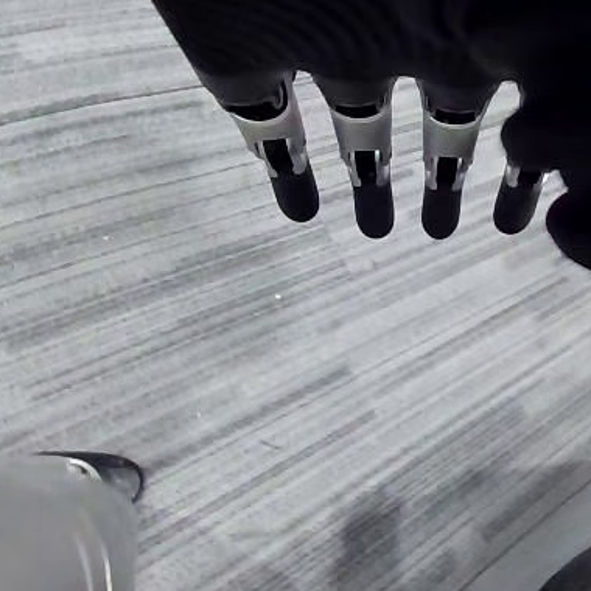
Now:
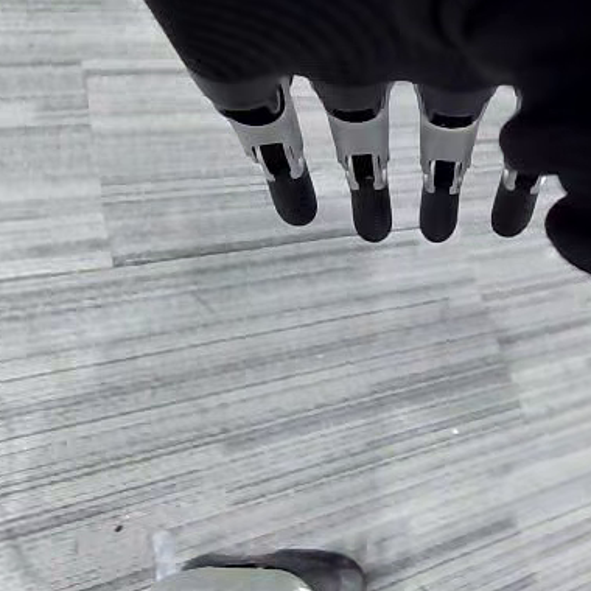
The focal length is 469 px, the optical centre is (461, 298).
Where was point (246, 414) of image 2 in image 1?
[26, 310]
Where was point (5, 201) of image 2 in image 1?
out of view
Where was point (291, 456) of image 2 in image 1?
[91, 344]
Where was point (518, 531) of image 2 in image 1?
[354, 376]
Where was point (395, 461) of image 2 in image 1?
[215, 333]
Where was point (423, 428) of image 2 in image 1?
[242, 298]
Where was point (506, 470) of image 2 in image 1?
[336, 326]
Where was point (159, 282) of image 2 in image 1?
out of view
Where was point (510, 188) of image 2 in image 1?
on the gripper
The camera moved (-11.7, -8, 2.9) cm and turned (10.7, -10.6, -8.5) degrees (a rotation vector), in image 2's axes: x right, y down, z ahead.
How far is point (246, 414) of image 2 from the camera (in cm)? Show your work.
Same point in image 1: (26, 310)
Lens distortion: small
Corrected for the turn = (26, 310) rotated by (-10.7, 10.6, 8.5) degrees = (158, 340)
Shift in x = 158 - 246 = -88 px
Pixels from centre = 158 - 461 = -303 px
Depth = (focal length * move right - pixels from centre * move ahead) / shift = (469 * (-11.7) - (-303) * 2.9) / (-88) = (-5487.3 - (-878.7)) / (-88) = -4608.6 / (-88) = 52.4 cm
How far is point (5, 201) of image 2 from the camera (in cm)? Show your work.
Same point in image 1: out of view, so can't triangulate
Depth: about 52.9 cm
